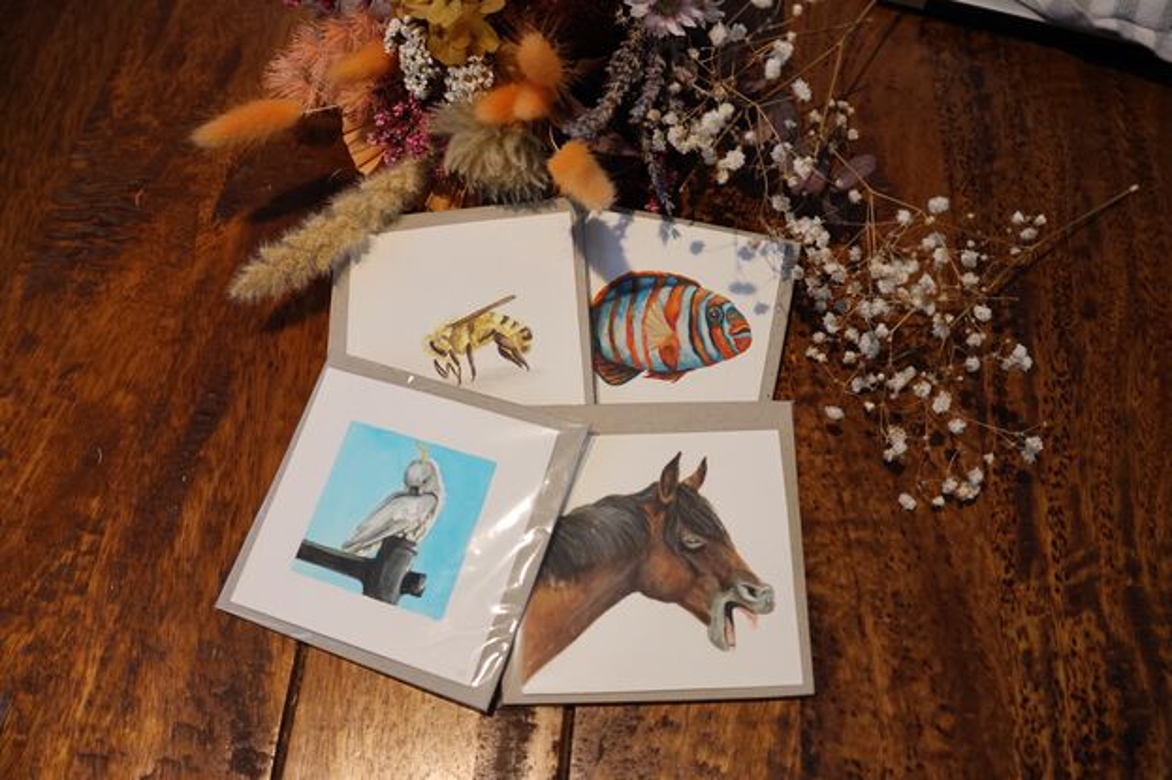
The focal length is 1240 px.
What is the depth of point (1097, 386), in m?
0.570
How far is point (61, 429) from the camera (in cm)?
57.2
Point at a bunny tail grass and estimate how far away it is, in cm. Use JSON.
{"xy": [332, 234], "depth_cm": 57.5}
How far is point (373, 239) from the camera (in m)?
0.587
